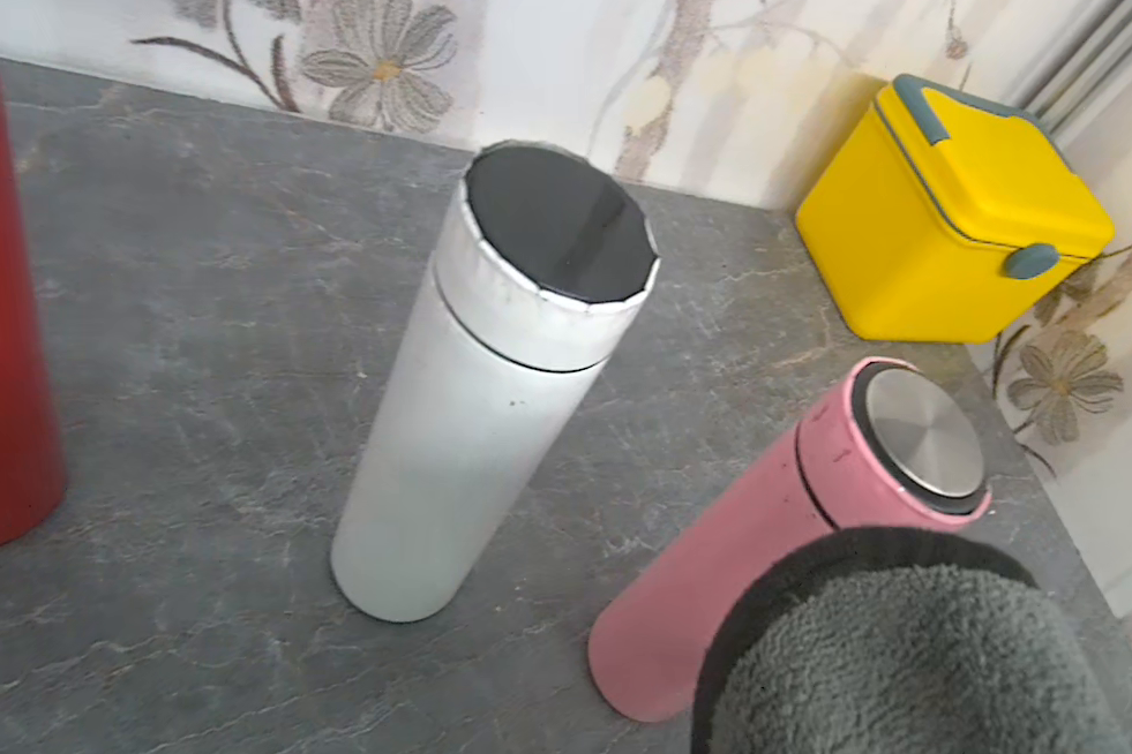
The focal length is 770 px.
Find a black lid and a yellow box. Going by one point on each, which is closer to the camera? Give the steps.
Black lid: at (555, 210), depth ≈ 22.9 cm
Yellow box: at (947, 216), depth ≈ 59.6 cm
Compare the depths: 22.9 < 59.6
Closer: black lid
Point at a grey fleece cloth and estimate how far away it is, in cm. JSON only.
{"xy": [909, 706], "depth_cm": 12.4}
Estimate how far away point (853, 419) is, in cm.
25.2
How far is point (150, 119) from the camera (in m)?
0.455
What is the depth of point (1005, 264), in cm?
65.1
